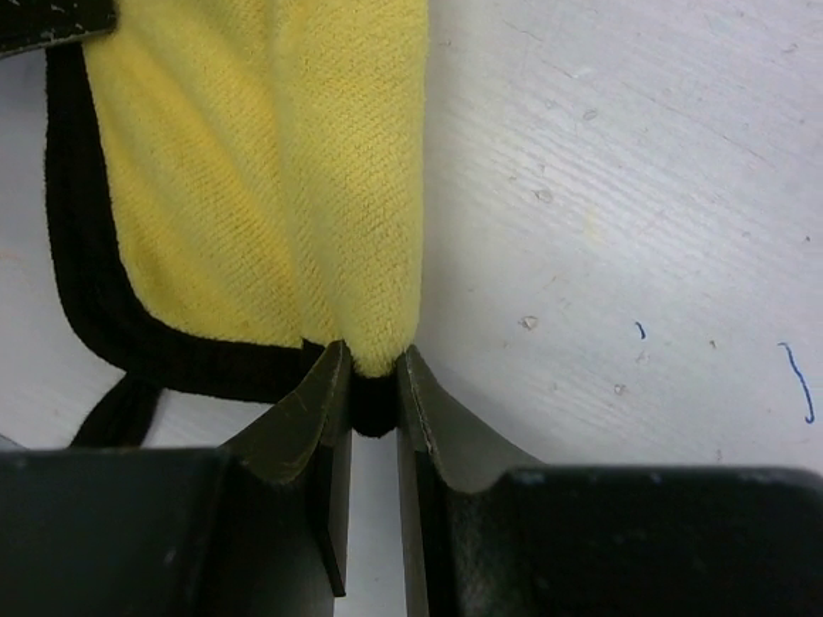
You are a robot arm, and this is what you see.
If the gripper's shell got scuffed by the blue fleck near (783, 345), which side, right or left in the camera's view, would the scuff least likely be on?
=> Left
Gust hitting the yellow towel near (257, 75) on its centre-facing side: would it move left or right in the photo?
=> Left
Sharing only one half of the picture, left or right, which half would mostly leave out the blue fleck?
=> Left
